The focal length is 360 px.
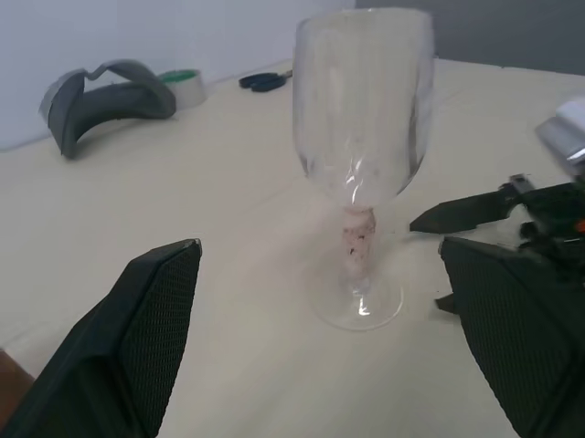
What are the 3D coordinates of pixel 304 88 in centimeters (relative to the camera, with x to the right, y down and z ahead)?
(0.4, -5.7, 15.8)

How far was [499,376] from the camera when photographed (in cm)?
7.6

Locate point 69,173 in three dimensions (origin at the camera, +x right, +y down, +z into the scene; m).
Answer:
(-0.279, -0.055, 0.442)

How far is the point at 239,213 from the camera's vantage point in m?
0.346

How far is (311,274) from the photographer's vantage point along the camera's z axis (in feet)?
0.903

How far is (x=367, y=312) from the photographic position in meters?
0.245

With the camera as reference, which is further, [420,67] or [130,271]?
[420,67]

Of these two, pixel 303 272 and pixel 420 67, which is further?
pixel 303 272

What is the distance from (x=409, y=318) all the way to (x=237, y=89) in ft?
1.852

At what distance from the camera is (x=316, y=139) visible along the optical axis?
0.167 metres

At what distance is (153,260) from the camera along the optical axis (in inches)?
3.05

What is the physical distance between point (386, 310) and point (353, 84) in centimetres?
15.7

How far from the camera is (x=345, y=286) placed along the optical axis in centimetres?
26.4

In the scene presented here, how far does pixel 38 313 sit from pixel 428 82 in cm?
30.5

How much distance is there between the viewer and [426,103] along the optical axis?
16.6 centimetres

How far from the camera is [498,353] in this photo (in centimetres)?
7.6

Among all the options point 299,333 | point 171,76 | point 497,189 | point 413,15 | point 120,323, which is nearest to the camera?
point 120,323

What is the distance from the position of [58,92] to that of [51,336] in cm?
33.8

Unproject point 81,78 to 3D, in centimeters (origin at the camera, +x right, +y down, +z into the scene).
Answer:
(-26.6, -17.4, 44.5)

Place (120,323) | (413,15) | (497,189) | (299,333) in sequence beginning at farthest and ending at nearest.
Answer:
(497,189) → (299,333) → (413,15) → (120,323)

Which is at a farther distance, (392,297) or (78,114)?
(78,114)

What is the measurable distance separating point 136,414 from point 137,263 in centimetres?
3.0

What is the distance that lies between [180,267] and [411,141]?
0.124 metres
